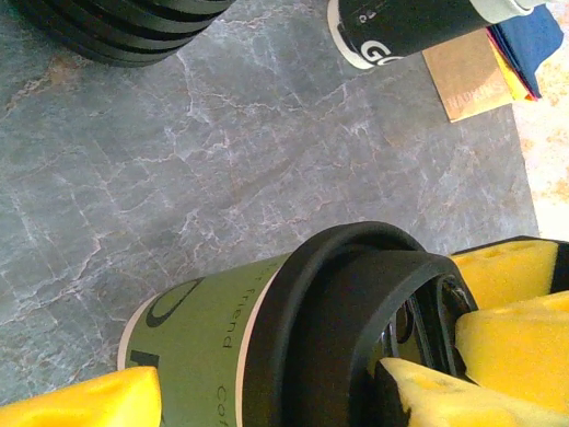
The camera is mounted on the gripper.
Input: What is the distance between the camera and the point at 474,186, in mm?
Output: 448 mm.
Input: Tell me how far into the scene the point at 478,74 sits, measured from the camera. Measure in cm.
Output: 39.2 cm.
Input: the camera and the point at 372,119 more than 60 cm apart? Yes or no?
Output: No.
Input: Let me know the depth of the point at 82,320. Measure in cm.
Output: 16.4 cm.
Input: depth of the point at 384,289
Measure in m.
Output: 0.095 m.
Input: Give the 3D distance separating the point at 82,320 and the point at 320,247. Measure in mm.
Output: 112 mm.
